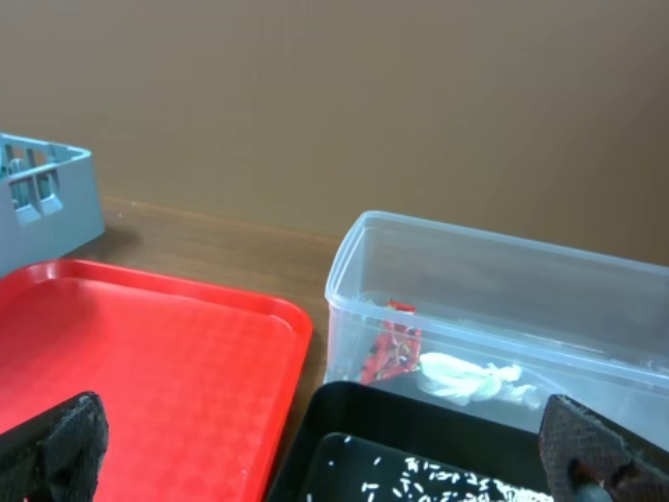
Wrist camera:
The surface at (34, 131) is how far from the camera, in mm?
658

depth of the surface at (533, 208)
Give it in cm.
57.6

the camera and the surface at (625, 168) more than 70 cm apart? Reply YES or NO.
NO

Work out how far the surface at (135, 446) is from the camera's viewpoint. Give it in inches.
11.6

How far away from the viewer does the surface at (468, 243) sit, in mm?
433

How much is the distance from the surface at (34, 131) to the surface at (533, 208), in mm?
715

